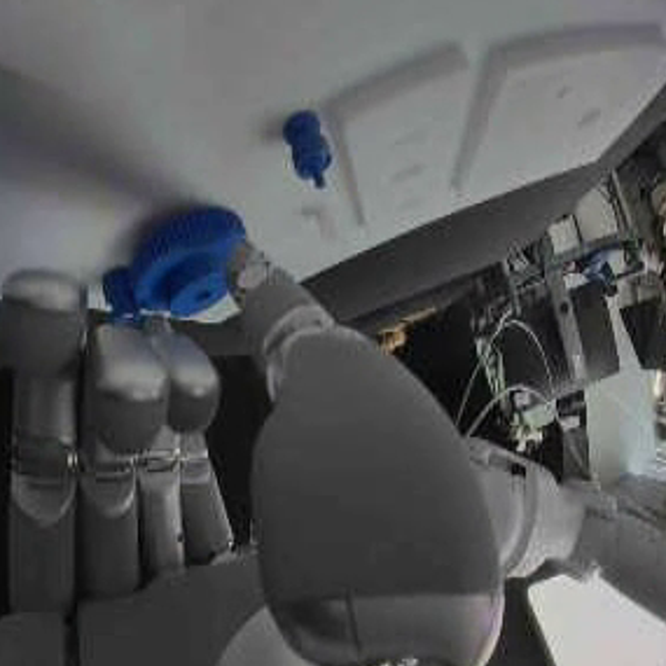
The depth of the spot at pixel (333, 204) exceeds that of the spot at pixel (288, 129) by 7.2 cm.
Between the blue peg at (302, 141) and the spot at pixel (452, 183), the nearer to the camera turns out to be the blue peg at (302, 141).
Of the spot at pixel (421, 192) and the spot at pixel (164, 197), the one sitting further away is the spot at pixel (421, 192).
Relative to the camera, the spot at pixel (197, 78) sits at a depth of 7.1 cm.
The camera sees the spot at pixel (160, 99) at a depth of 7.0 cm.
